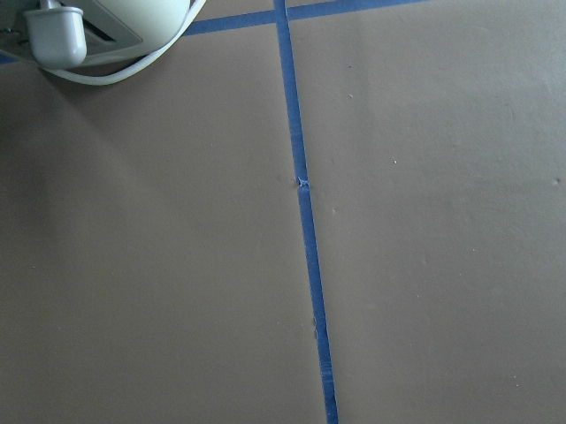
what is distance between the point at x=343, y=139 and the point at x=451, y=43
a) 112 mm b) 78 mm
a
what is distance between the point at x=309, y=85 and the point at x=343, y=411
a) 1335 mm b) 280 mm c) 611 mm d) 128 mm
b
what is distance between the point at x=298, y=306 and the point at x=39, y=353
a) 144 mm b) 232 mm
b
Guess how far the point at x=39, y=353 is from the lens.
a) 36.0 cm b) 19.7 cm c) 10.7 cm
a
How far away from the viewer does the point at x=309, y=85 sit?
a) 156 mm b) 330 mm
b
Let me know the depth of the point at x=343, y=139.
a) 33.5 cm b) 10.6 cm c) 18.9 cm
a
